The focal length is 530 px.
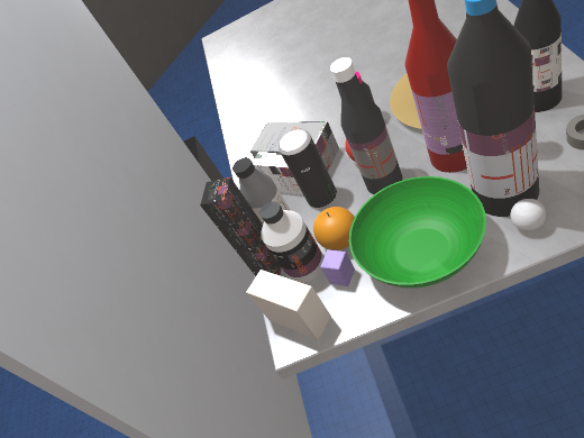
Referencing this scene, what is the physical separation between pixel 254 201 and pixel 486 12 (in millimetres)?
392

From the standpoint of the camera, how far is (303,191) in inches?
34.12

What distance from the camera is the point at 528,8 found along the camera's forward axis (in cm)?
73.5

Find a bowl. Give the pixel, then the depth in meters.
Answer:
(418, 231), 0.780 meters

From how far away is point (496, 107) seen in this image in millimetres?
607

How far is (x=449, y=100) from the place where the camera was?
28.79 inches

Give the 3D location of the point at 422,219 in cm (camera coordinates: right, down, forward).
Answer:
(19.2, 0.2, 78.7)

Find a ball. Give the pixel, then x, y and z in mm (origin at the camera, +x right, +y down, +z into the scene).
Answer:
(528, 215), at (302, -4, 689)

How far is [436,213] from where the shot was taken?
0.778 metres

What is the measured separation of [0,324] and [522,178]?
0.650 metres

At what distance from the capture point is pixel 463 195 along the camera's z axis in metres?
0.741

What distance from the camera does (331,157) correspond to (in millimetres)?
946

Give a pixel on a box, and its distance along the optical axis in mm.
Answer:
[238,225], 738 mm

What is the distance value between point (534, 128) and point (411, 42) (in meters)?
0.188

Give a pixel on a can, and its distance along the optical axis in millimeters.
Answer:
[308,167], 821 millimeters

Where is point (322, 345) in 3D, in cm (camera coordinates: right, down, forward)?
(4.2, 17.4, 72.5)

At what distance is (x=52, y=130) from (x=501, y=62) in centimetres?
69.9

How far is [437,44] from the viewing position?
0.685 metres
